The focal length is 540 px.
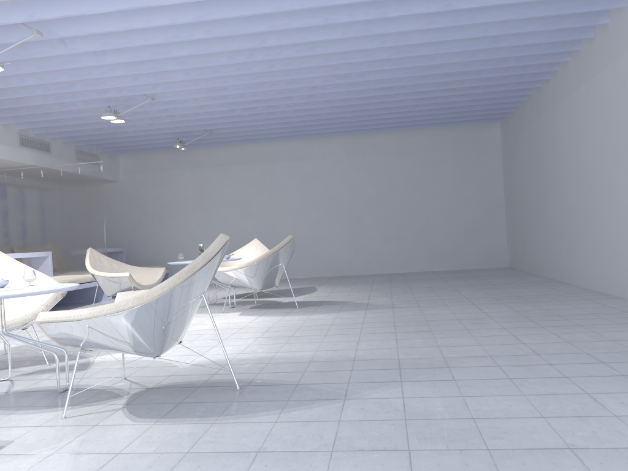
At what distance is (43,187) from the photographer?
7.79 metres

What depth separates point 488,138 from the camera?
9469 mm

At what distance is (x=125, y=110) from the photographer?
6.89 m

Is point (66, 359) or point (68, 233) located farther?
point (68, 233)

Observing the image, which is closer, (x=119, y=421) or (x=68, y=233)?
(x=119, y=421)

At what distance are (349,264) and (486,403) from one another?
299 inches

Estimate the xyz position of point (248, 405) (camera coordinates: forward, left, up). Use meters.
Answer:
(2.36, 0.28, -0.74)

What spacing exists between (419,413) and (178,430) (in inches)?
37.0

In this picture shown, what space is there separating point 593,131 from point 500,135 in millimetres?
4197

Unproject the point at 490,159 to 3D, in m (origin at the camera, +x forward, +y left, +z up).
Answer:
(9.47, -3.07, 1.33)

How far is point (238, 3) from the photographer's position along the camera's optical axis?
13.7ft

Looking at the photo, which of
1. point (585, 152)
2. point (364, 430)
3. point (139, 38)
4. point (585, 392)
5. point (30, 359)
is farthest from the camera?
point (585, 152)

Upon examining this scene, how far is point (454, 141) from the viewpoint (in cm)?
954

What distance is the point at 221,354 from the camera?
11.4 ft

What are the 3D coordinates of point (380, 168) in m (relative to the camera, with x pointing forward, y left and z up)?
(9.71, -1.19, 1.20)

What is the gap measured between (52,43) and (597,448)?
197 inches

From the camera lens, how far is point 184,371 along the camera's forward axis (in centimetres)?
308

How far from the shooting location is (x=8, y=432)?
2.19 m

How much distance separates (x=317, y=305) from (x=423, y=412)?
358cm

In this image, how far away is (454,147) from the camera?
954cm

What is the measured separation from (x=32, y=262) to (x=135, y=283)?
2.86 meters

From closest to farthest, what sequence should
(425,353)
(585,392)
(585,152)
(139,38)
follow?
(585,392)
(425,353)
(139,38)
(585,152)

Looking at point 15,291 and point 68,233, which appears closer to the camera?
point 15,291
